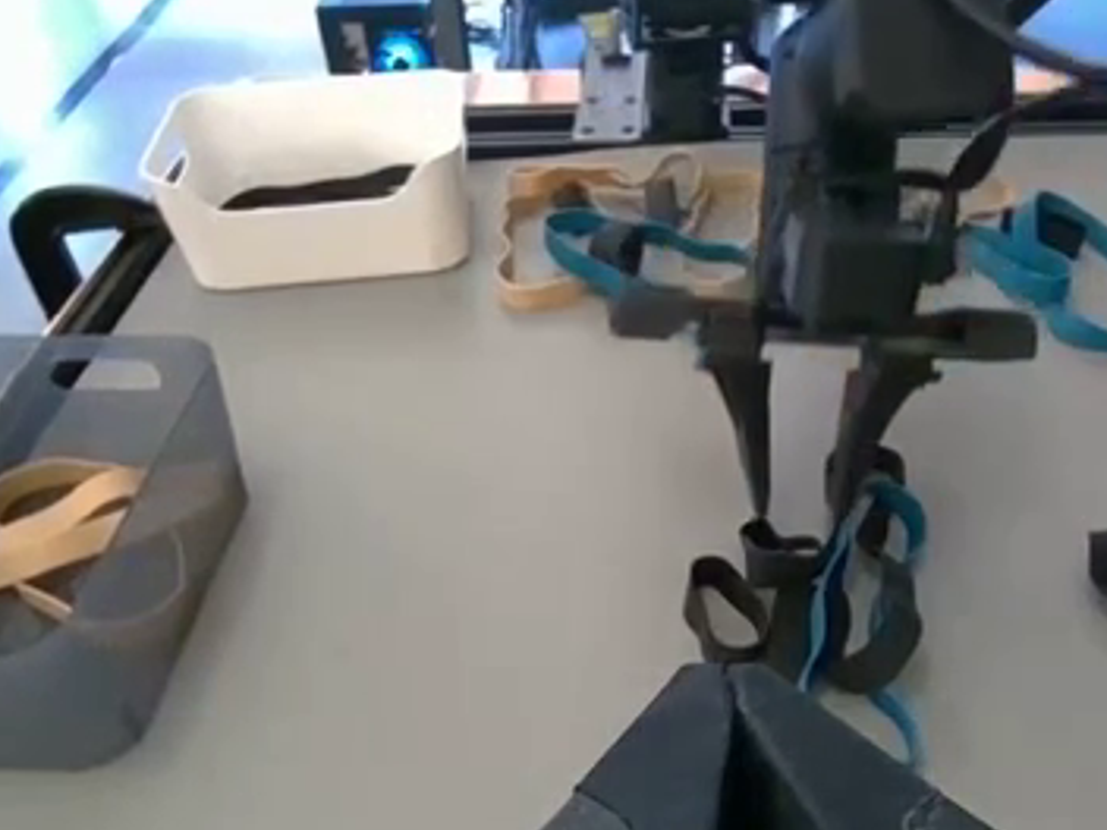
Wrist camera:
<question>What does the white basket at (265, 133) measure across?</question>
<answer>0.185 m</answer>
<question>Depth estimate for the dark grey basket at (7, 690), please.</question>
<answer>0.363 m</answer>
